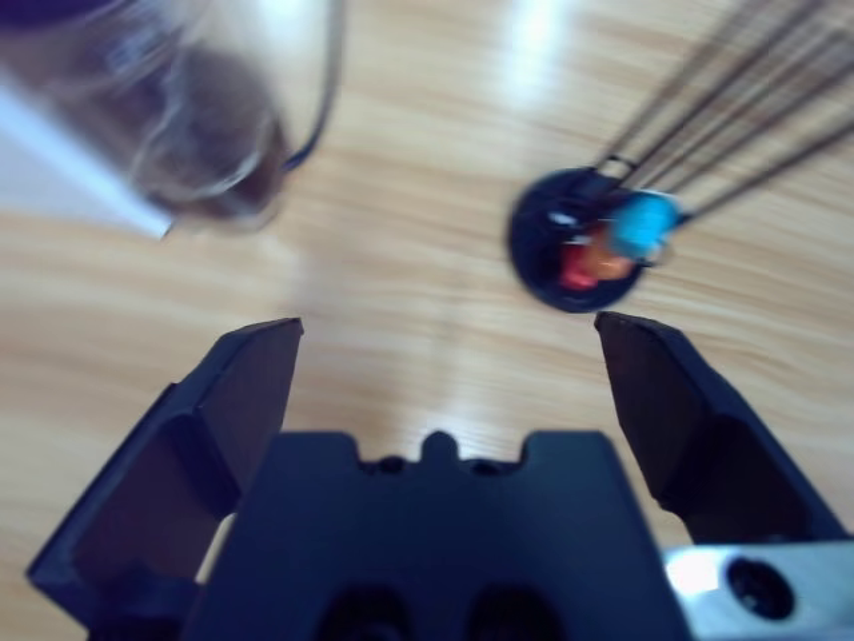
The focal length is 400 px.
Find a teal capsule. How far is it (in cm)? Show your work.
Position in the image: (645, 219)
Edges: (630, 258), (653, 193)
Size in pixels = √((653 - 630)² + (258 - 193)²) = 69 px
Physical size ≈ 3.2 cm
Distance from the camera = focal length · physical size / size in pixels = 400 · 3.2 / 69 = 18.6 cm
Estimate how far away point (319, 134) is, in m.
0.28
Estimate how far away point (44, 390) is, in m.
0.24
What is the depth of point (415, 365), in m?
0.28
